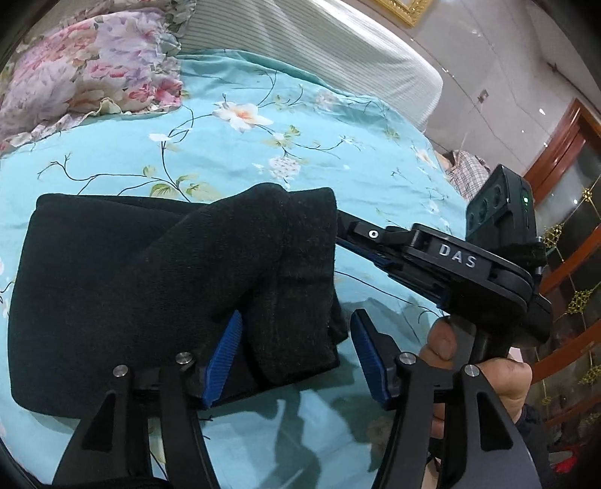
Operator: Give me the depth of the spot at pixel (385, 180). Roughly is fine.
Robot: ~409 mm
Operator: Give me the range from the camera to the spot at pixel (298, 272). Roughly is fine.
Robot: ~119 mm
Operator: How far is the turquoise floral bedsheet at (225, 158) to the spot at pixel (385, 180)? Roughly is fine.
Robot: ~296 mm
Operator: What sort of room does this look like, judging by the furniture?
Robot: It looks like a bedroom.
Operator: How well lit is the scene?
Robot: Bright and evenly lit
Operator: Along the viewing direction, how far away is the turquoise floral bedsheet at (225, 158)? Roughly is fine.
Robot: ~272 mm
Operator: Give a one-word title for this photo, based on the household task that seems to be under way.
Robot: Folding
